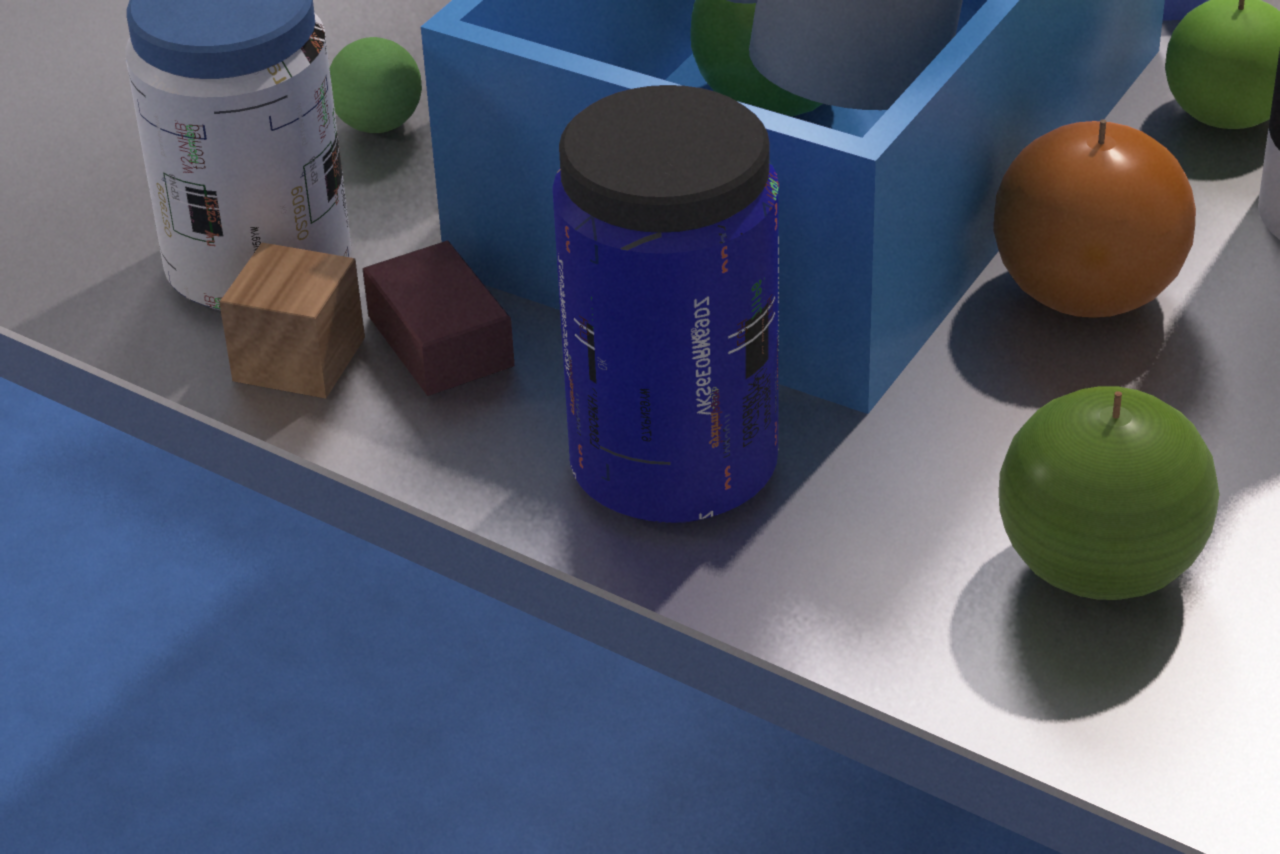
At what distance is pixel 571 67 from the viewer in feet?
3.41

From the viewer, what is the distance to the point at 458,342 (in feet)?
3.51

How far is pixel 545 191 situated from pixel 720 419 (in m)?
0.15

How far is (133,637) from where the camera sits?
2144mm

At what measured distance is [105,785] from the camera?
2023 mm

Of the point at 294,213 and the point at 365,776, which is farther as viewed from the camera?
the point at 365,776

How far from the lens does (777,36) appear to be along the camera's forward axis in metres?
1.10

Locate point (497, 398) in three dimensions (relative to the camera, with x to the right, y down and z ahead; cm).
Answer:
(-5.7, -1.1, 107.7)

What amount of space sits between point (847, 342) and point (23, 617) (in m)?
1.27

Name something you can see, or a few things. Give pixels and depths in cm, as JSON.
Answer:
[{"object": "jar", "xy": [669, 301], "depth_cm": 94.2}, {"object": "block", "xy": [293, 320], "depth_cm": 105.8}]

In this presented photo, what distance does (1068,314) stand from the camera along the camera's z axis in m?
1.11

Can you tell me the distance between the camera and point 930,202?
1.05 meters

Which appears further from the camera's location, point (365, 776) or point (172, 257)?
point (365, 776)

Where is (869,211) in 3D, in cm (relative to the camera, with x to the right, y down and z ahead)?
(8.5, -8.0, 100.1)

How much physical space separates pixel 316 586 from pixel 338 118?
0.99 metres

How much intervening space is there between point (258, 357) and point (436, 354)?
0.07 meters

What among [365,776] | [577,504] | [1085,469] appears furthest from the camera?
[365,776]

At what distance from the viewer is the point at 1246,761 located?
3.002ft
